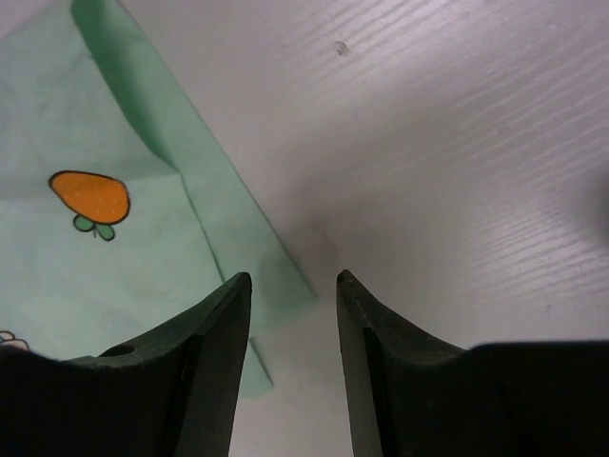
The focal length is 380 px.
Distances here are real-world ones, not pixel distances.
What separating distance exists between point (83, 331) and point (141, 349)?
166 millimetres

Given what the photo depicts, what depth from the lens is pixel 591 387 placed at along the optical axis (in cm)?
3.1

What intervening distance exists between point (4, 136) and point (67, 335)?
112mm

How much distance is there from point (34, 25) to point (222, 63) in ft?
0.274

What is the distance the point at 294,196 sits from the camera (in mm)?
152

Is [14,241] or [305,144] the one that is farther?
[14,241]

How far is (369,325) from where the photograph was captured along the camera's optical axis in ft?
0.296

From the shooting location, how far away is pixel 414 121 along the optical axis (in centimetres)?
13.2

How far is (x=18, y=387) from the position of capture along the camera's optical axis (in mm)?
34

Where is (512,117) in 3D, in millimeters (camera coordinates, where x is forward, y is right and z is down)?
(125, 69, -38)

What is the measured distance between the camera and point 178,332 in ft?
0.286

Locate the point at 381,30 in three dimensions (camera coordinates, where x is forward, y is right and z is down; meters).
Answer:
(0.125, 0.025, -0.067)

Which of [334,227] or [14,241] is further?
[14,241]

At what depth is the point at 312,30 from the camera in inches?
5.11

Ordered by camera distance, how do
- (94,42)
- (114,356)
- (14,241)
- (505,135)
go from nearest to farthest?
1. (114,356)
2. (505,135)
3. (94,42)
4. (14,241)

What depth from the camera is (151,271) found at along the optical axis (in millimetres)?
183

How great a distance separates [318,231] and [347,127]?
1.71 inches

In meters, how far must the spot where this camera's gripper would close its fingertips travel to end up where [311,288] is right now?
0.019

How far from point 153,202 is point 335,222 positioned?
83 millimetres

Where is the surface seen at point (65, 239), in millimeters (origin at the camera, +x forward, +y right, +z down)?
(189, -123, 4)

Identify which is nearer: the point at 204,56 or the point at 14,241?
the point at 204,56

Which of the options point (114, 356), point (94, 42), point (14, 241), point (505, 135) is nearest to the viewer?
point (114, 356)

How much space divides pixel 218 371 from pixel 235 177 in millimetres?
86

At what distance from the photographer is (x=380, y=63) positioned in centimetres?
12.8

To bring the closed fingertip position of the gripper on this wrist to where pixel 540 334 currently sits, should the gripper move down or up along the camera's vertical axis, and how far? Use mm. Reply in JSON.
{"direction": "down", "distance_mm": 22}

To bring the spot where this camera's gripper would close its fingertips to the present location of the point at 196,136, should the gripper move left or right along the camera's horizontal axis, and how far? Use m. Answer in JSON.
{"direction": "left", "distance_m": 0.040}

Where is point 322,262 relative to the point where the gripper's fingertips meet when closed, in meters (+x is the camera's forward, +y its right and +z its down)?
(0.011, 0.012, -0.006)
